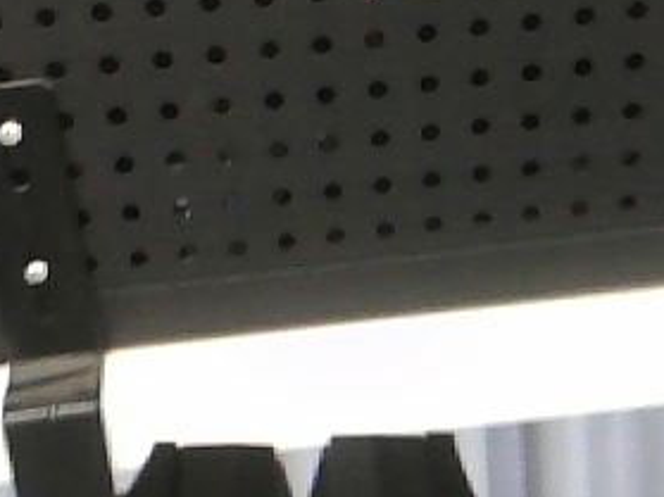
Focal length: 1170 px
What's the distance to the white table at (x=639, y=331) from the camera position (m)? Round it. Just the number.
0.40
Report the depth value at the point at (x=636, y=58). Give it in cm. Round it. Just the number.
37
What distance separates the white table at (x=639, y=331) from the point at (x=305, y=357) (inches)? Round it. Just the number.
4
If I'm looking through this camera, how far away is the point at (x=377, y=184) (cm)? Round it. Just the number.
39
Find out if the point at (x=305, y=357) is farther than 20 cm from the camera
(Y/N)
Y.
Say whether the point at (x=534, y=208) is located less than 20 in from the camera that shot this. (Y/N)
Y.
